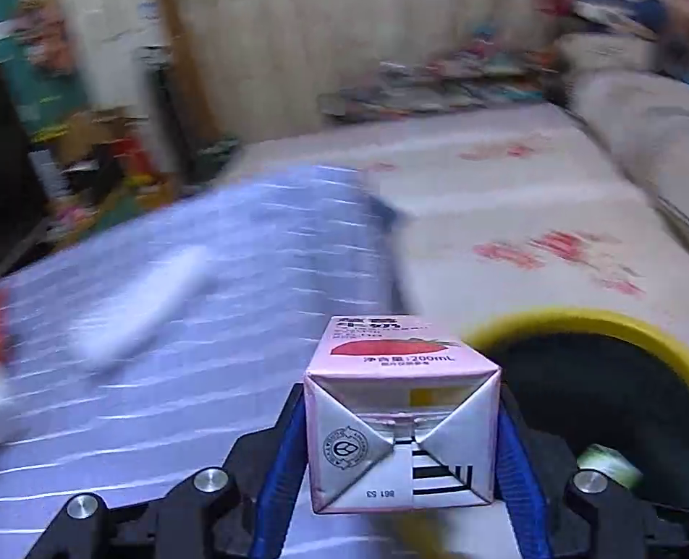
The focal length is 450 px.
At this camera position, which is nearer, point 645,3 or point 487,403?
point 487,403

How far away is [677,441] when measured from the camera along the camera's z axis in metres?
0.244

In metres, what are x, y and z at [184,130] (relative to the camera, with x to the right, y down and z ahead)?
(-0.928, -0.840, 2.326)

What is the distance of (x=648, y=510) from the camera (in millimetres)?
63

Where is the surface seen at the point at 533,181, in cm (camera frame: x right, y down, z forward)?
(66.0, -35.1, 145.0)

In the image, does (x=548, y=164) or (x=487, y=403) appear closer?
(x=487, y=403)

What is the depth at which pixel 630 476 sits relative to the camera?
0.294m

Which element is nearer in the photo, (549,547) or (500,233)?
(549,547)

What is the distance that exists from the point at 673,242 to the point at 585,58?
106.6cm

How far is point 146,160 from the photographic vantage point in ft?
7.481

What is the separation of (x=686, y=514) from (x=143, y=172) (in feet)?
8.458

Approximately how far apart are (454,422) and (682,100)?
167.7cm

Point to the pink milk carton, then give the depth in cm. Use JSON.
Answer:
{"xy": [401, 414], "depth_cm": 9.9}

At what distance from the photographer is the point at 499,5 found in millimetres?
2194

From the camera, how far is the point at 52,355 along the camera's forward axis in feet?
1.167

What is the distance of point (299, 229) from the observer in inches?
16.10

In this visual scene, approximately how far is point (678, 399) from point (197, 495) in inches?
12.74

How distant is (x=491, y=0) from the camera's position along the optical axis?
2187mm
